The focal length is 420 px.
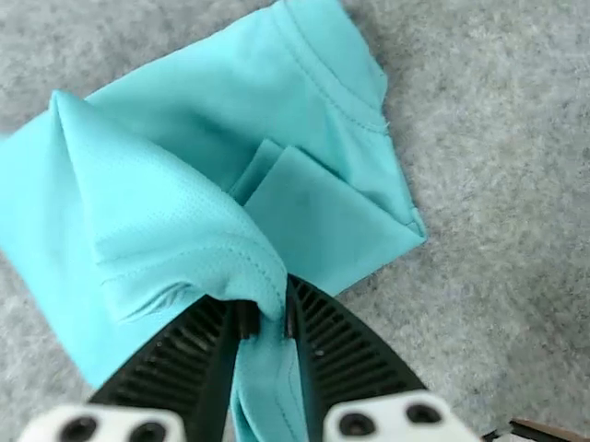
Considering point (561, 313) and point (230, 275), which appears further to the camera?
point (561, 313)

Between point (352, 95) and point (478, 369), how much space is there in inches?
6.31

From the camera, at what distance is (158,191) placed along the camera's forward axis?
13.1 cm

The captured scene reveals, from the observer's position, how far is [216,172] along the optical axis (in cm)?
18.9

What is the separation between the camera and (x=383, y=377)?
87 mm

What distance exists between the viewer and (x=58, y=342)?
22.0 cm

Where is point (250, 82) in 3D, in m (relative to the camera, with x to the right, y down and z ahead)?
(-0.014, -0.057, 0.179)

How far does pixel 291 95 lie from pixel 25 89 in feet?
0.439

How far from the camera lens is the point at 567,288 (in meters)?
0.225

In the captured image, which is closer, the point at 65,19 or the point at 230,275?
the point at 230,275

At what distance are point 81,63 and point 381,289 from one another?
189 millimetres

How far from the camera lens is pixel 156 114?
0.181 m

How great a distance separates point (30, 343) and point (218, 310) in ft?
0.535

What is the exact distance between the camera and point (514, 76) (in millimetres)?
215

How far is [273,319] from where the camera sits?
0.126m

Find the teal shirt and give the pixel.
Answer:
[304, 198]

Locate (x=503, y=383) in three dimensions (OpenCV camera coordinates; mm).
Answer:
(119, 90, 227)
